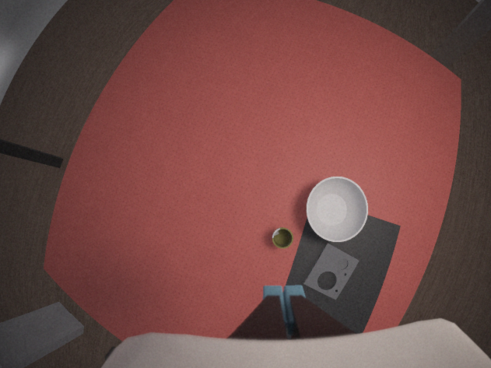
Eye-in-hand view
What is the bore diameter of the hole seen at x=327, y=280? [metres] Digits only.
0.04
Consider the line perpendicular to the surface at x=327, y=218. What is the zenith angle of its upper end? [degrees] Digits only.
2
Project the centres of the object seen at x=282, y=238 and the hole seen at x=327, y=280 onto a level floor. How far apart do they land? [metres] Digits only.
0.12
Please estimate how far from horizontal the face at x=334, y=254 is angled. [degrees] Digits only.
0
